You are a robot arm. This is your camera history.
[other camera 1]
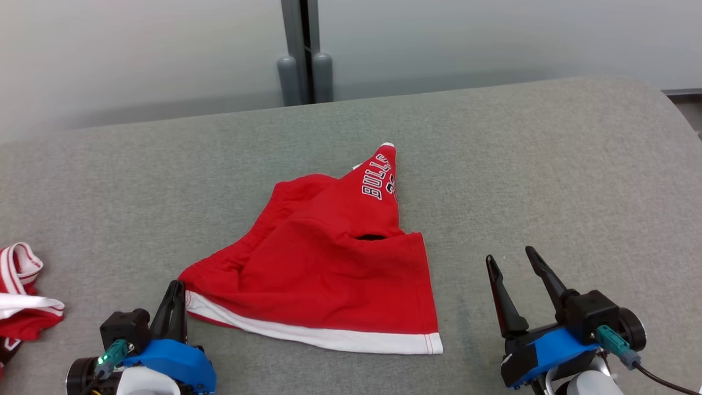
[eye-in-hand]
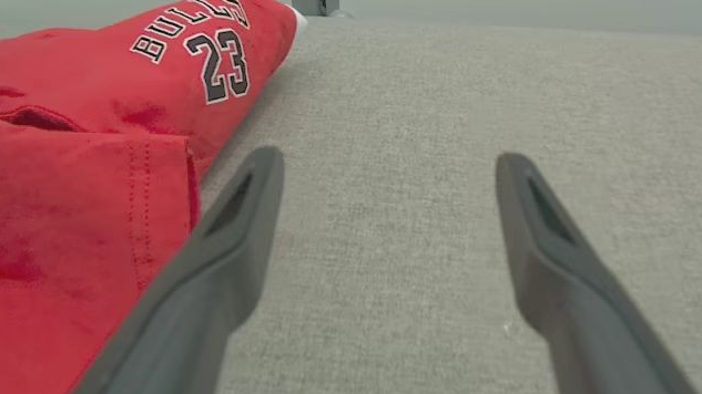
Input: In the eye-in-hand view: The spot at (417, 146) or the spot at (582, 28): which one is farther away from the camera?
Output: spot at (582, 28)
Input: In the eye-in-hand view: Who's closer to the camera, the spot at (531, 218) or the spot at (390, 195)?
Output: spot at (531, 218)
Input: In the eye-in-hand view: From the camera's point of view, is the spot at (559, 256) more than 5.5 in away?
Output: No.
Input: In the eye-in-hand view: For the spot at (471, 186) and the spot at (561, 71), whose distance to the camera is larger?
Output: spot at (561, 71)
